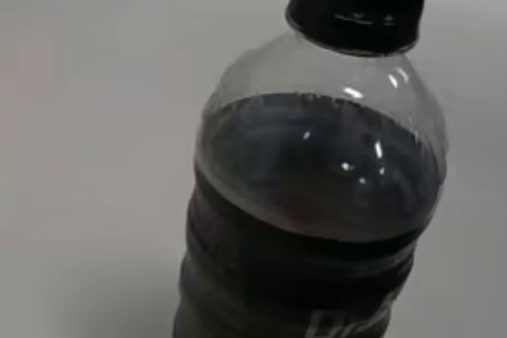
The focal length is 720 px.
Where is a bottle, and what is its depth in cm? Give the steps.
Location: (315, 179)
Edge pixels: (197, 183), (432, 213)
Size in pixels = √((432 - 197)² + (213 - 183)²) = 237 px
True size ≈ 6.2 cm
Distance = focal length × true size / size in pixels = 720 × 6.2 / 237 = 18.8 cm
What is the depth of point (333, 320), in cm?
19.8
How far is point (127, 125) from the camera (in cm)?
41.4
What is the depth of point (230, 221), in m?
0.19
